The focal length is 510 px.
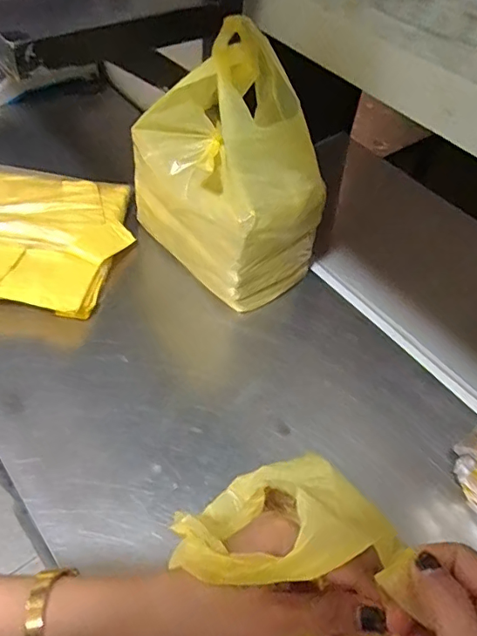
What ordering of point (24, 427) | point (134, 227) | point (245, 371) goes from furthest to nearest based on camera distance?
point (134, 227) → point (245, 371) → point (24, 427)

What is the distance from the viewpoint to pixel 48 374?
609mm

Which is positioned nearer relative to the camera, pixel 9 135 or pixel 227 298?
pixel 227 298

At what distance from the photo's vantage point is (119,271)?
71.5 cm

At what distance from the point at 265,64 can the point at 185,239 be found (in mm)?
226

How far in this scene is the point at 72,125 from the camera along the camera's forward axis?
1020 millimetres

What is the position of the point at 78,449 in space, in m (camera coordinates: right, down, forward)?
(-0.175, 0.143, 0.563)

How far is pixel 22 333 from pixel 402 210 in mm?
742

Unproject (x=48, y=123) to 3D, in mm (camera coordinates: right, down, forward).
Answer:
(-378, -388, 1013)

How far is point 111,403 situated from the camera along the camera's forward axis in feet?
1.976

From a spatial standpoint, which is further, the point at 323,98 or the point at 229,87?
the point at 323,98

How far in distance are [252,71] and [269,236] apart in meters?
0.179

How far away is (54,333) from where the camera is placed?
2.154 ft

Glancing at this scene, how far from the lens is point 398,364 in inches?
25.10

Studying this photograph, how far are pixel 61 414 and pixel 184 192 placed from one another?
0.293 meters

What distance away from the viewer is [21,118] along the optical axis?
996 mm

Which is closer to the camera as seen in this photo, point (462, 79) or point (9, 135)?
point (462, 79)

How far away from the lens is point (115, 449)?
22.47 inches

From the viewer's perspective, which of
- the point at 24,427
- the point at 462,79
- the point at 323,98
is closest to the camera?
the point at 462,79

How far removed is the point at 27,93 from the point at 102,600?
925 mm

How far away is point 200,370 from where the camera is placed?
2.137ft

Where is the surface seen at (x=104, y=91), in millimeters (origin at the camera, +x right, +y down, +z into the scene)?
(-261, -440, 987)

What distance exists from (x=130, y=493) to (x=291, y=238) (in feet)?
1.152
